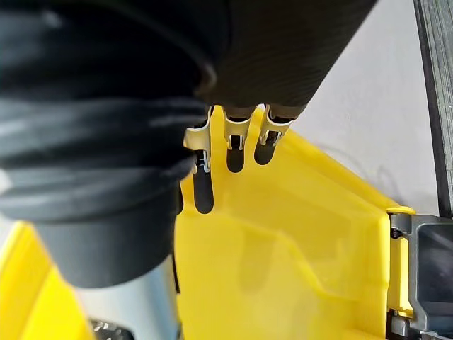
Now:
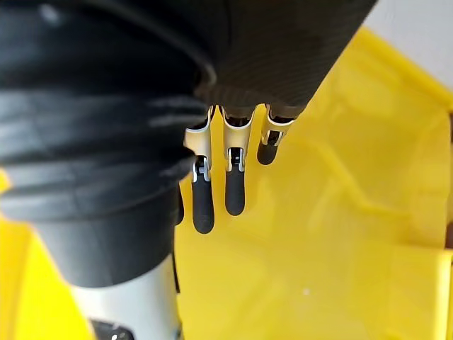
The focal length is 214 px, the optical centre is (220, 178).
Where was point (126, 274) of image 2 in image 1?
on the gripper
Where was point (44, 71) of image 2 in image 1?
on the gripper
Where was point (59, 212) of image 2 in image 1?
on the gripper
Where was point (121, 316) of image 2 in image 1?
on the gripper
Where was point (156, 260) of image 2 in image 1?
on the gripper
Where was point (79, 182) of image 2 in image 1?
on the gripper
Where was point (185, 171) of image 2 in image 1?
on the gripper
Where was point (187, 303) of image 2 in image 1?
out of view
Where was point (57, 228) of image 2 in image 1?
on the gripper
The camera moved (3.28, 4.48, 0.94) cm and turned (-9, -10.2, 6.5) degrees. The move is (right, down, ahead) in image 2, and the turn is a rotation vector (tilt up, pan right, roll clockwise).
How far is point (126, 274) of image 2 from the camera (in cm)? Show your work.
Same point in image 1: it moves with the camera, so can't triangulate
Estimated depth ≈ 6.1 cm
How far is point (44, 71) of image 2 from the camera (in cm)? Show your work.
Same point in image 1: it moves with the camera, so can't triangulate
Estimated depth ≈ 3.8 cm
